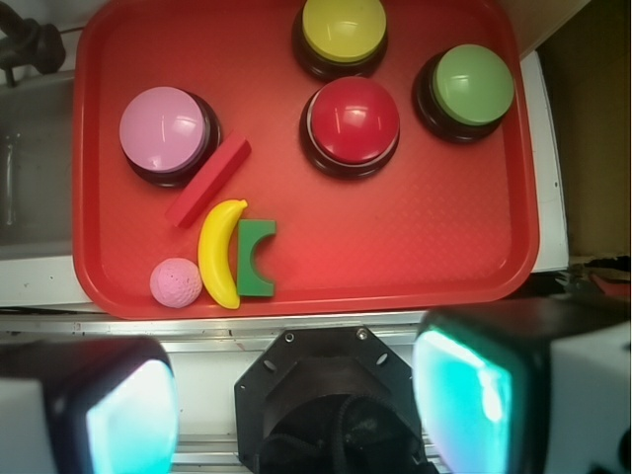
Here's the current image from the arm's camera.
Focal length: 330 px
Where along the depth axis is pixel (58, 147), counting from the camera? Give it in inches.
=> 11.6in
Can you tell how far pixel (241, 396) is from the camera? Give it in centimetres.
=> 26.0cm
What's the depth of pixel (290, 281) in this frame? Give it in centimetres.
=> 28.5cm
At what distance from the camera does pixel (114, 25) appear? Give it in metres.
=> 0.292m
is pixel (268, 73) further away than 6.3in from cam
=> yes
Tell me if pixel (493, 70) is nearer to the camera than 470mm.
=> yes
